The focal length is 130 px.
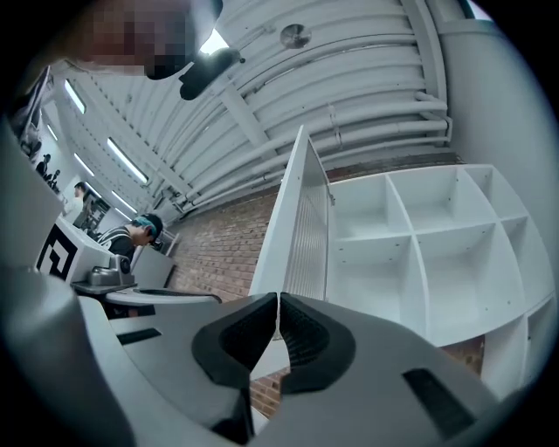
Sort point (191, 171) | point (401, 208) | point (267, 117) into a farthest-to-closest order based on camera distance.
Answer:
point (191, 171), point (267, 117), point (401, 208)

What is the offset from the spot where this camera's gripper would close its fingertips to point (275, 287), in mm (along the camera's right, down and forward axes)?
(3, 17, 40)

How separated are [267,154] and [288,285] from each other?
1516 millimetres

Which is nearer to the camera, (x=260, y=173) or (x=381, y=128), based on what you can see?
(x=381, y=128)

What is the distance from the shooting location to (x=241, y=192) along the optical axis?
1742 mm

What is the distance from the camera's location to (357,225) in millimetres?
659

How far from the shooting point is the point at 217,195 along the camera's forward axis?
5.839 feet

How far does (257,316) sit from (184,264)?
6.449 ft

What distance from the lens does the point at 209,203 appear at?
234.5cm

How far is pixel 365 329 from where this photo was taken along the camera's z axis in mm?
52

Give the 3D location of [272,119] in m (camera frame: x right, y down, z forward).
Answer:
(-0.068, -1.177, 1.192)

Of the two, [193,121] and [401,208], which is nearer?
[401,208]

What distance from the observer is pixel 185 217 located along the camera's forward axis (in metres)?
2.765

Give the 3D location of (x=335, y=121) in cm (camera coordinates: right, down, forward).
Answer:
(43.0, -80.6, 79.9)

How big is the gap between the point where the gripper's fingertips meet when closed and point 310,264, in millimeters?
147

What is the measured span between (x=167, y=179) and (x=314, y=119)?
265.7cm

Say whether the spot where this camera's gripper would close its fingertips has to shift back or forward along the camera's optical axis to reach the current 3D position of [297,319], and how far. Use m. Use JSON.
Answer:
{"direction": "back", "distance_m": 0.025}

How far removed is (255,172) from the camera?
1.355 meters

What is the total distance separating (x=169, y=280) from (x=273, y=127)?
245.3 cm

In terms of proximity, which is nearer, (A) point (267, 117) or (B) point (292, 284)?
(B) point (292, 284)

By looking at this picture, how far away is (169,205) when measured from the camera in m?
2.417

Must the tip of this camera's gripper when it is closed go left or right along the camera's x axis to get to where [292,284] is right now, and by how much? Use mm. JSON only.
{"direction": "right", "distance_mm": 25}

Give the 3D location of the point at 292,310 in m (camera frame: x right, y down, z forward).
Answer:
(0.009, 0.061, 0.087)

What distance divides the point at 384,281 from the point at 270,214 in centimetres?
100.1

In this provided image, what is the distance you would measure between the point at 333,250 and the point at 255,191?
1.390m

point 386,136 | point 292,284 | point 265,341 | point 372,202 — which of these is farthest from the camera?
point 386,136

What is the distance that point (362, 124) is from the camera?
0.970 meters
